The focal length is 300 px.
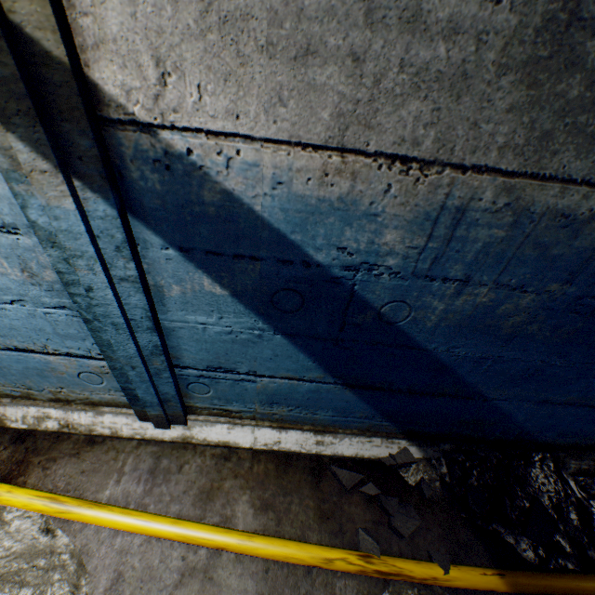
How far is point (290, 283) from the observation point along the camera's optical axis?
0.97m

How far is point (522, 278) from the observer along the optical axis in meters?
0.92

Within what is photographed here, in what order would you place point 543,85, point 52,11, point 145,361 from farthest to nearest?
point 145,361 > point 543,85 > point 52,11

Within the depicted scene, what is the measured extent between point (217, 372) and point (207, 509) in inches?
28.5

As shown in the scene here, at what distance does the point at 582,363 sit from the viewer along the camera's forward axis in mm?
1188

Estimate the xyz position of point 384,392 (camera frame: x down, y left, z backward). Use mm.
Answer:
(447, -408, -1396)

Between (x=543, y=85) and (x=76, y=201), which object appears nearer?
(x=543, y=85)

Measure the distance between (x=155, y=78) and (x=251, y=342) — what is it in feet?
2.82

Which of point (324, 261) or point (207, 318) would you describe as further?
point (207, 318)

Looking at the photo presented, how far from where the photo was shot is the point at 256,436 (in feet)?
5.45

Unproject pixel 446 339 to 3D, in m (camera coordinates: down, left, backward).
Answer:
(0.16, -0.56, -1.12)

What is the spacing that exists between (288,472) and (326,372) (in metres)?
0.73

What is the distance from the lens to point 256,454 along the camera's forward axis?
1679 mm

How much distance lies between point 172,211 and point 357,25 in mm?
587

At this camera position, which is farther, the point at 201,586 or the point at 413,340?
the point at 201,586

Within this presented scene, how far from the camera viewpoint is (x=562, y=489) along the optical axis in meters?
1.62

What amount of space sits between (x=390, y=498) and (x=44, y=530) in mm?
1630

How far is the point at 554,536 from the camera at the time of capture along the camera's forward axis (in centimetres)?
151

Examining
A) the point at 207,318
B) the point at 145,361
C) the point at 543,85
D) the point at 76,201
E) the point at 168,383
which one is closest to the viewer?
the point at 543,85

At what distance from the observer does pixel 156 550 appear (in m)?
1.34

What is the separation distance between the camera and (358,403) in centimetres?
147

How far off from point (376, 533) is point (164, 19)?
202cm

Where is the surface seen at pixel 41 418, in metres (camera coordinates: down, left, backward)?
(0.66, 1.39, -1.61)
